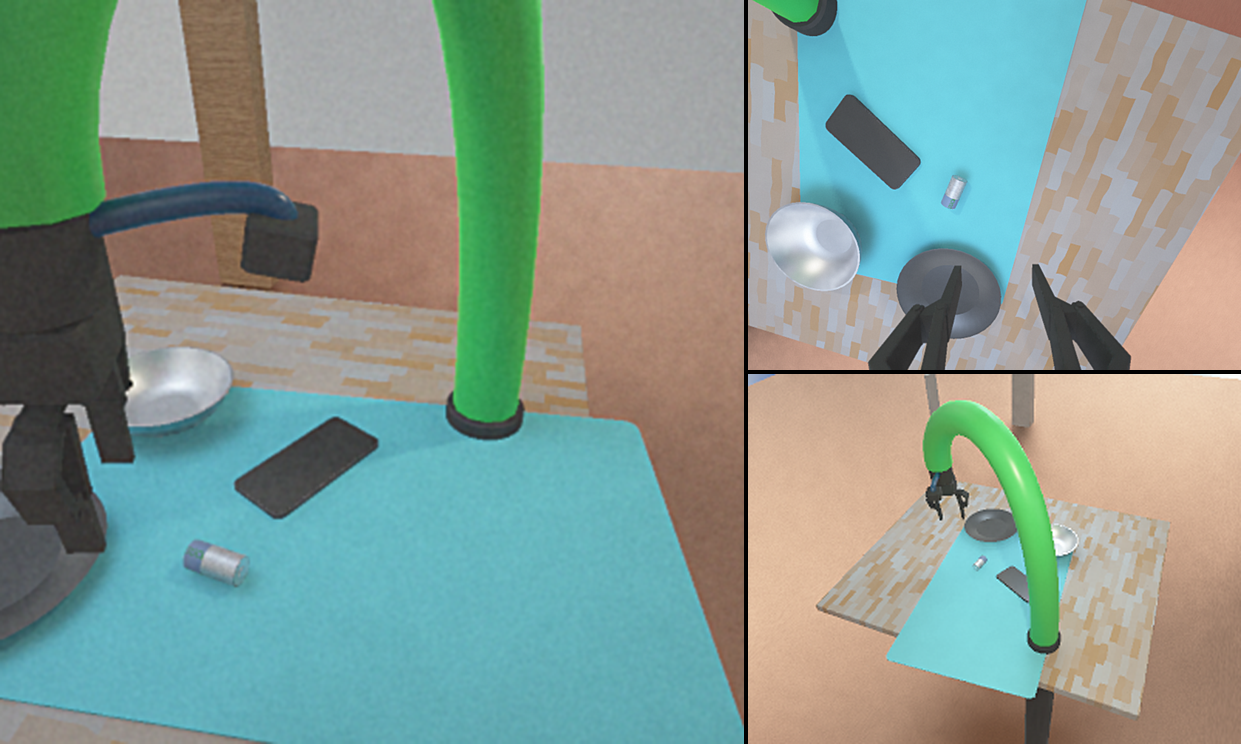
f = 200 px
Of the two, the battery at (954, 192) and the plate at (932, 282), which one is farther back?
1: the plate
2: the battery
1
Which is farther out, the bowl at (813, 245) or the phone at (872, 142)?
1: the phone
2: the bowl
2
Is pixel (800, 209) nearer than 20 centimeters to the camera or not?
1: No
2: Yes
1
